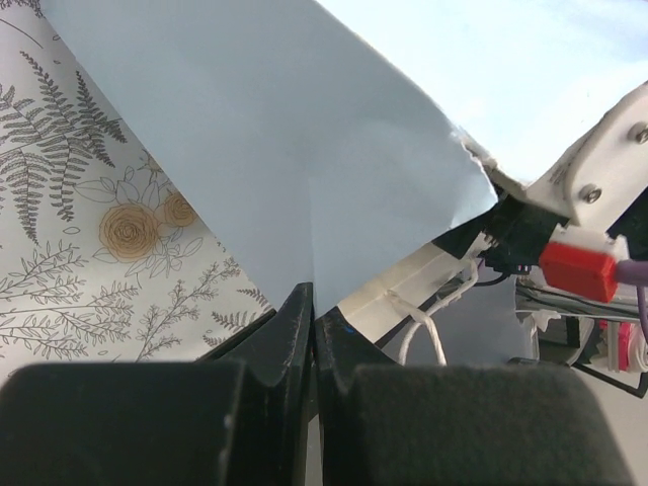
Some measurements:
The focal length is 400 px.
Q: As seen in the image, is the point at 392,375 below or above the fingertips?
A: below
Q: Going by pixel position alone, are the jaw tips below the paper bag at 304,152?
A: yes
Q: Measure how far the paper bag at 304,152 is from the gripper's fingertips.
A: 5.3 centimeters
